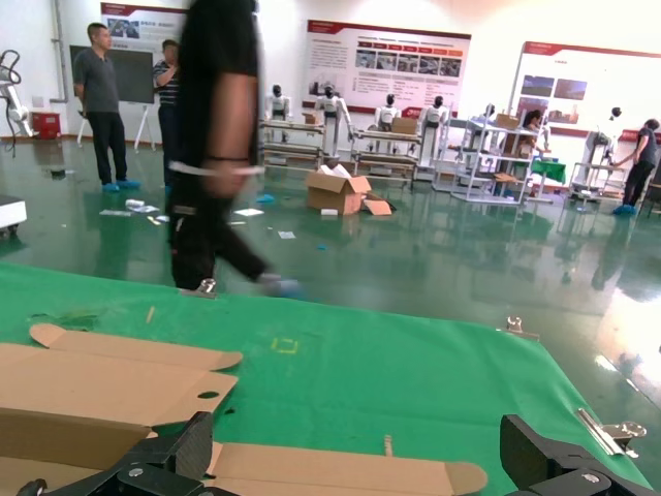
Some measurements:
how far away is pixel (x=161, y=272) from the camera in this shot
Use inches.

Somewhere near 106.0in.

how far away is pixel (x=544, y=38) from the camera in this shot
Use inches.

Pixel (x=544, y=38) sits about 201.9in away.

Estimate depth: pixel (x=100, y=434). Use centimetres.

About 38.8cm from the camera.

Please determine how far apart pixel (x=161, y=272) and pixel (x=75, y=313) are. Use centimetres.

Estimated: 214.0cm.

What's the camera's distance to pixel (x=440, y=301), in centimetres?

Its depth is about 267.1cm.

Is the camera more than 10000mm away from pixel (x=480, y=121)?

nope

